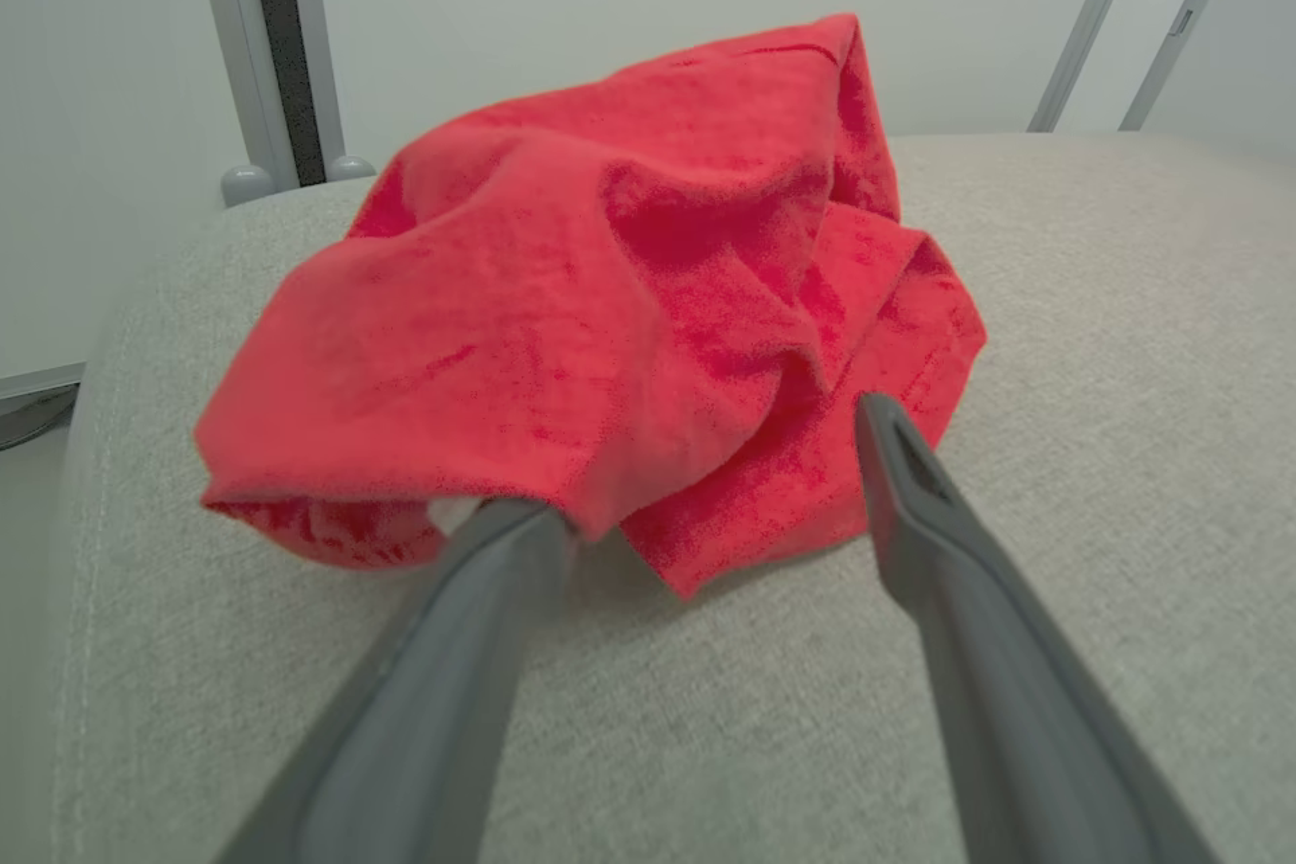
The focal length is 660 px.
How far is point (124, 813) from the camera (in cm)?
12.8
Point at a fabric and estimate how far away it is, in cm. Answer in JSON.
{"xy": [613, 301], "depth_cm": 10.5}
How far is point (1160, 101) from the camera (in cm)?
100.7
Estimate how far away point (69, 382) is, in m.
0.56
